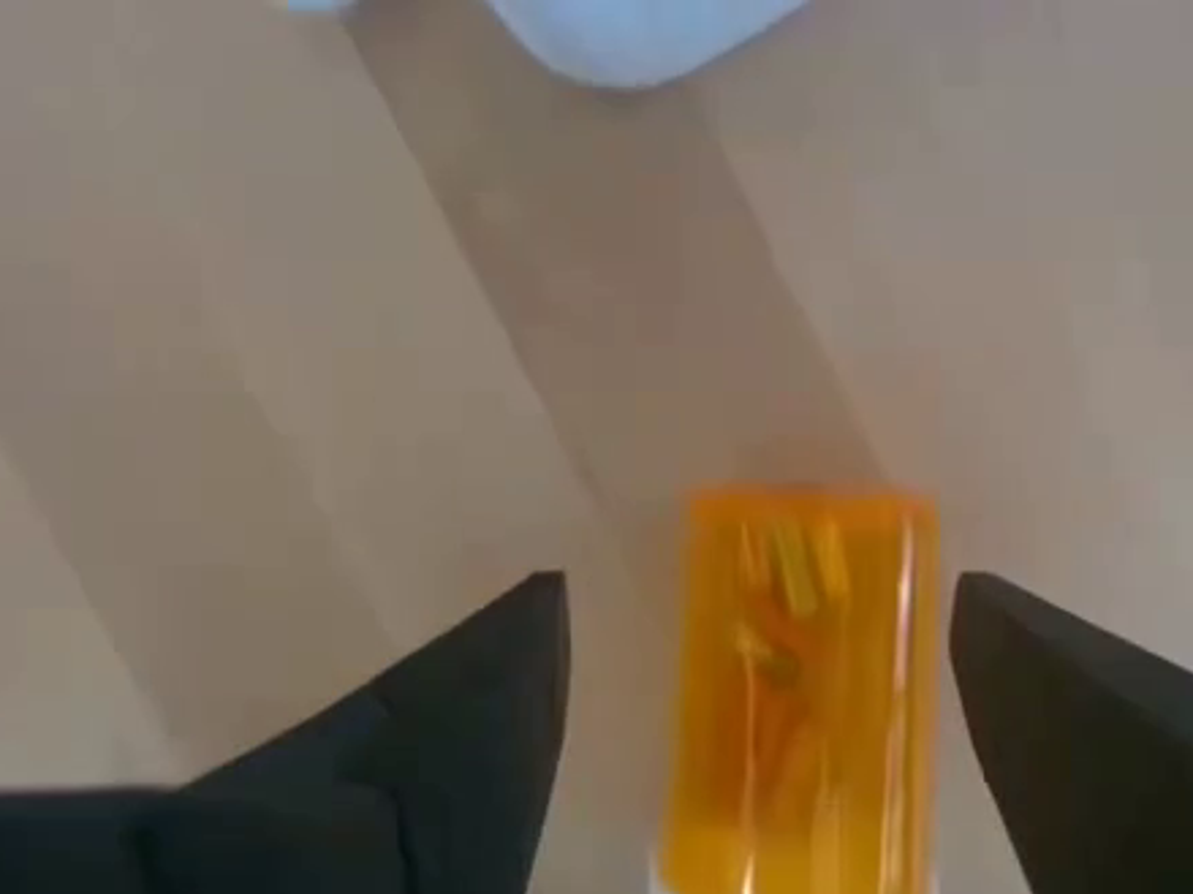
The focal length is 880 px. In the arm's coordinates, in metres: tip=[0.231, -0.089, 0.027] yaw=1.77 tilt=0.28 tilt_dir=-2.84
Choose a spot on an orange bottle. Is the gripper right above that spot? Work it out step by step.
Orange bottle: pixel (792, 873)
Where the gripper would land: (757, 612)
Error right in the picture ≈ 0.004 m
Error up in the picture ≈ -0.035 m
Picture right, in the arm's axes = (cos(yaw), sin(yaw)) = (cos(1.77), sin(1.77)) = (-0.198, 0.980)
Picture up, in the arm's axes = (-sin(yaw), cos(yaw)) = (-0.980, -0.198)
Move = error right · picture right + error up · picture up = 0.004 · (-0.198, 0.980) + (-0.035) · (-0.980, -0.198) = (0.034, 0.011) m
Target = tip + move = (0.231, -0.089) + (0.034, 0.011) = (0.265, -0.078) m
Distance to move = √(0.034² + 0.011²) = 0.036 m
Lined up (within 0.02 m)? 0.036 ≥ 0.02, so no
